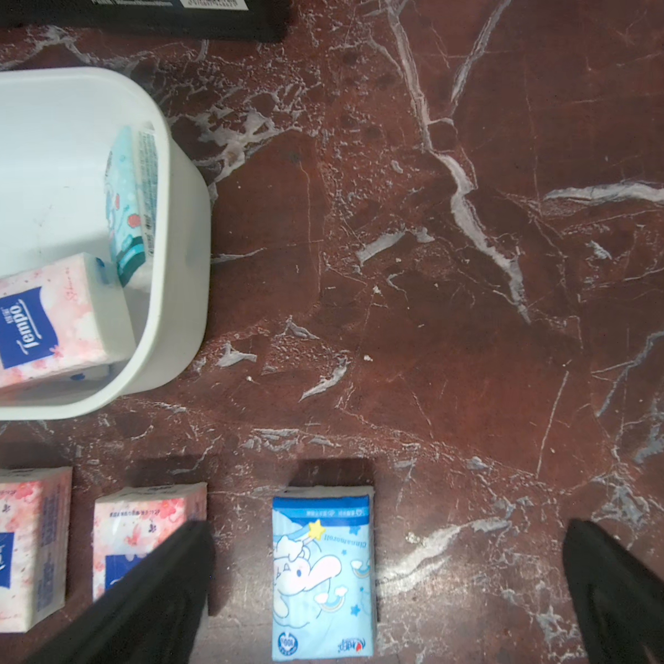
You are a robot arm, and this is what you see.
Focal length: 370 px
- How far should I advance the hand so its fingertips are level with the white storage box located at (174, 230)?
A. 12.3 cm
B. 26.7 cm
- A. 12.3 cm
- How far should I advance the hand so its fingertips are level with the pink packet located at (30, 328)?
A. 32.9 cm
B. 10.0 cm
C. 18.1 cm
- B. 10.0 cm
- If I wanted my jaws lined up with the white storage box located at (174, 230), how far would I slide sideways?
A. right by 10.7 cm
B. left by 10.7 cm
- B. left by 10.7 cm
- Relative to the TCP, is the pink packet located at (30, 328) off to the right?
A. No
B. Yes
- A. No
